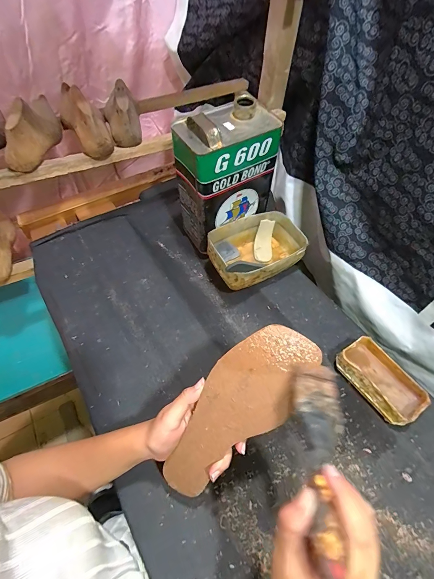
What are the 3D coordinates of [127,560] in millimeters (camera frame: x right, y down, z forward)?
(-84, 255, 279)

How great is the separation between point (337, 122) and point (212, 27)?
0.41 m

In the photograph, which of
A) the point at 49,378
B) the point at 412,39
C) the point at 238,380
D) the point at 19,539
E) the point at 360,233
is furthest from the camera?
the point at 49,378

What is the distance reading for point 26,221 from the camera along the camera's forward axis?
2.138 ft

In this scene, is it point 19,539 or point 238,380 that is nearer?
point 19,539

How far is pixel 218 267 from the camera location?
1.822ft

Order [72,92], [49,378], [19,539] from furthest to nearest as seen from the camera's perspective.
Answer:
[49,378] > [72,92] > [19,539]

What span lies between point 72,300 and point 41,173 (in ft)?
0.75

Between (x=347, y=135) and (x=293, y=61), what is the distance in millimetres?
195

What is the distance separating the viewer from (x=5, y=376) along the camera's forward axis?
0.73m

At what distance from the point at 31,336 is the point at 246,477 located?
0.66m

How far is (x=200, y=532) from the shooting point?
366 mm

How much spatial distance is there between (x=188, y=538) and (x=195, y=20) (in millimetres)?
1036

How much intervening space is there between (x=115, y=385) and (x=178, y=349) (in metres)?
0.11

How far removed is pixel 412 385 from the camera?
1.489ft

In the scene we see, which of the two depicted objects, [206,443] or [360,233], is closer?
[206,443]

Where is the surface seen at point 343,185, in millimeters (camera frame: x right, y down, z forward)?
(276, -227, 641)

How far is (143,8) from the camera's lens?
2.587ft

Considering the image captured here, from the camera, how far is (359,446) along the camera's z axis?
0.45 m

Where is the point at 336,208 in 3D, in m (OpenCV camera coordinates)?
(0.267, -0.182, 0.659)

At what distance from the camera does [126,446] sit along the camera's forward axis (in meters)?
0.33

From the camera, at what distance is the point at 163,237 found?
688 millimetres
